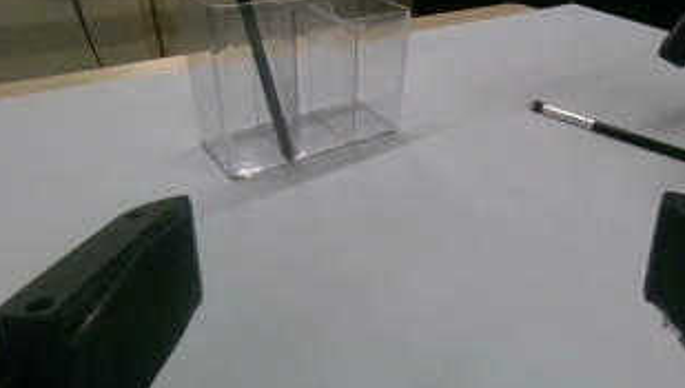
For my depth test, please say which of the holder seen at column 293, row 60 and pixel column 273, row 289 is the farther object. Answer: The holder seen at column 293, row 60.
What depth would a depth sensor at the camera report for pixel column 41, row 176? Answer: 29.1 centimetres.
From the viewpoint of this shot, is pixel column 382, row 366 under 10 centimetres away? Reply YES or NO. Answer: NO.
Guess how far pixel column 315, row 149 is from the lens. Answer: 30.7 centimetres.
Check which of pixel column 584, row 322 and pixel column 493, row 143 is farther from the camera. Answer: Pixel column 493, row 143.
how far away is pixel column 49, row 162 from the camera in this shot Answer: 30.2 centimetres.
